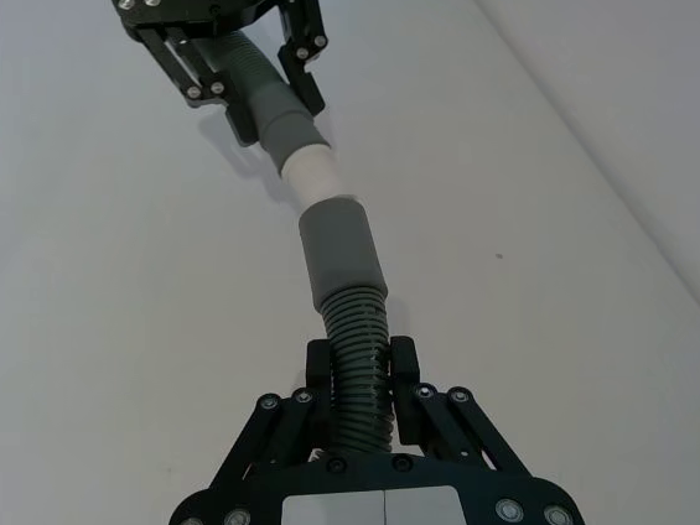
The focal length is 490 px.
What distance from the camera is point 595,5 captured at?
0.424m

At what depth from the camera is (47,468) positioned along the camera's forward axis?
0.246 metres

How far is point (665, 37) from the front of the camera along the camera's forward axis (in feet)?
1.255

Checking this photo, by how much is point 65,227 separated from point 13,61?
0.157 metres

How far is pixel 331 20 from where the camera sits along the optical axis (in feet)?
1.450

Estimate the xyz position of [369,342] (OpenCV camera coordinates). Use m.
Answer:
(0.007, 0.027, 0.165)

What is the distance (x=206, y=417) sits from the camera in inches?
10.62

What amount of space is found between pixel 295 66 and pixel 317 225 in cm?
9.2

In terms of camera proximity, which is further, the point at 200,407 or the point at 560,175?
the point at 560,175

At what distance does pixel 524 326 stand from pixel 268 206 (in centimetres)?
19.4

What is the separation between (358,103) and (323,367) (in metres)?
0.292

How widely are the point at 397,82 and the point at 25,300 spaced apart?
323 millimetres

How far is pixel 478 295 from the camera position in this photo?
33.4 cm

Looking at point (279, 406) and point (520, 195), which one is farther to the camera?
point (520, 195)

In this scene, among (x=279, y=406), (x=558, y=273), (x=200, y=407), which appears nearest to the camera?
(x=279, y=406)

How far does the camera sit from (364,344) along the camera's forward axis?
16.4 centimetres

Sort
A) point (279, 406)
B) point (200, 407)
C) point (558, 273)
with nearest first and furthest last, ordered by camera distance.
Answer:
1. point (279, 406)
2. point (200, 407)
3. point (558, 273)

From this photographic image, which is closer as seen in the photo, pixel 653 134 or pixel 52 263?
pixel 52 263

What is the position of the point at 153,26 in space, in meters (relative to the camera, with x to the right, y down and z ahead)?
(-0.079, -0.094, 0.190)

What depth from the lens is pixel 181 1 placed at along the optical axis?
190 millimetres

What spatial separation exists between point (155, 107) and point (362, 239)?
25.9cm

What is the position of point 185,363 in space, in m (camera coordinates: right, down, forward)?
(-0.096, 0.059, 0.281)

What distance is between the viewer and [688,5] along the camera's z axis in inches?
14.24
